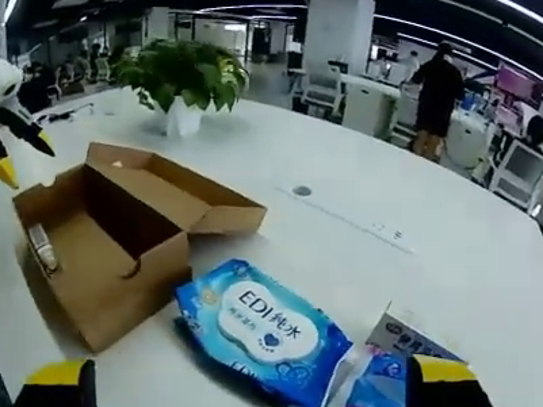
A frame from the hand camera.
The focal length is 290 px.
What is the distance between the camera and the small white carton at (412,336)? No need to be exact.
Approximately 0.25m.

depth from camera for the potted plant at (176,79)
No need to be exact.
Approximately 0.67m.

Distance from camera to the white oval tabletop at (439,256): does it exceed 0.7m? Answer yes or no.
No.

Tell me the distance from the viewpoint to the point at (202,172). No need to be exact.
Approximately 0.62m.

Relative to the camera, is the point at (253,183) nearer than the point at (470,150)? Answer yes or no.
Yes.

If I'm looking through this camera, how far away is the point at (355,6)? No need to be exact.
Approximately 4.23m.

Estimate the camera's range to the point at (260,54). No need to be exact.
Approximately 5.80m.

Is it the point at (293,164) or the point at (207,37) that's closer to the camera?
The point at (293,164).

